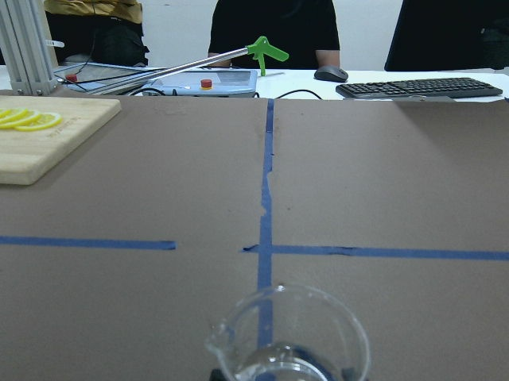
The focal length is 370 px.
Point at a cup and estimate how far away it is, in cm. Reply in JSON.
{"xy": [287, 332], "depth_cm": 21.7}
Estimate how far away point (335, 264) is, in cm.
27.7
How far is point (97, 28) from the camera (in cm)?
152.0
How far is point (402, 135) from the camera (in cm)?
50.1
